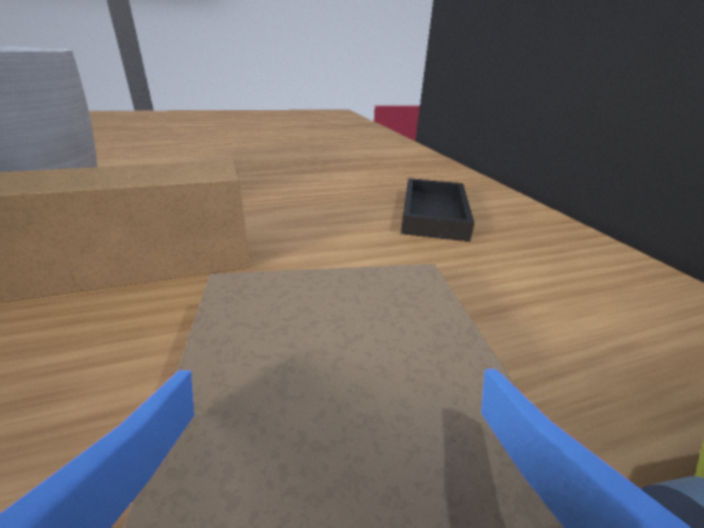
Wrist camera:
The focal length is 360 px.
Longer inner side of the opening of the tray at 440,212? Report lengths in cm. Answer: 9.8
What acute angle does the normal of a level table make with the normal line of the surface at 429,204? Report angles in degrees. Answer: 0
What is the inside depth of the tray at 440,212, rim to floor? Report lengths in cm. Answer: 1.3
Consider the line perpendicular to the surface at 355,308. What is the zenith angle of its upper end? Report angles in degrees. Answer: 0
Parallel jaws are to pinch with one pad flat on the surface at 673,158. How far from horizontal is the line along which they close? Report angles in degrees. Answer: 0
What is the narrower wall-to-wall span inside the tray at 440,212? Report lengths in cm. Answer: 5.0
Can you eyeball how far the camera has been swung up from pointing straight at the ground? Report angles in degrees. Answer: 59
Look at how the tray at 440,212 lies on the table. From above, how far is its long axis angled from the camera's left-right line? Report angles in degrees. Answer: 80
